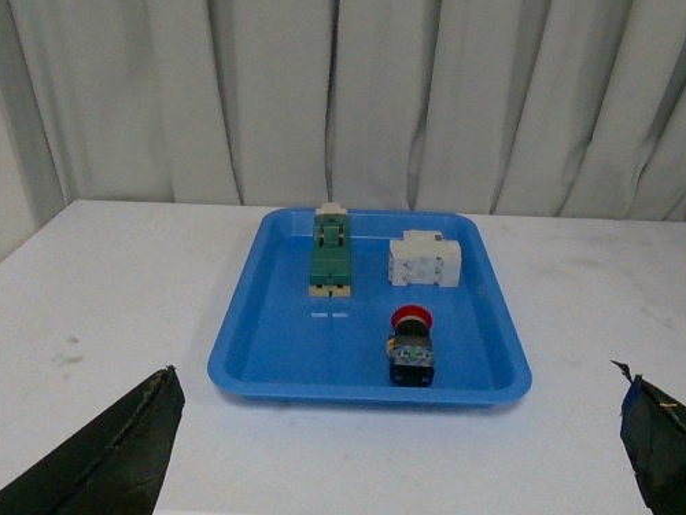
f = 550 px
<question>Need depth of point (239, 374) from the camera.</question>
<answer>approx. 46.7 centimetres</answer>
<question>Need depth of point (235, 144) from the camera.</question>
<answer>approx. 70.3 centimetres</answer>
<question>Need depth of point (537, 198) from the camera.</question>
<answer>approx. 73.1 centimetres</answer>
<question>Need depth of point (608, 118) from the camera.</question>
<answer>approx. 64.9 centimetres</answer>
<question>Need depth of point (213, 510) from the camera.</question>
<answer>approx. 36.4 centimetres</answer>
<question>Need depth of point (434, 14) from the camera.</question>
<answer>approx. 59.6 centimetres</answer>
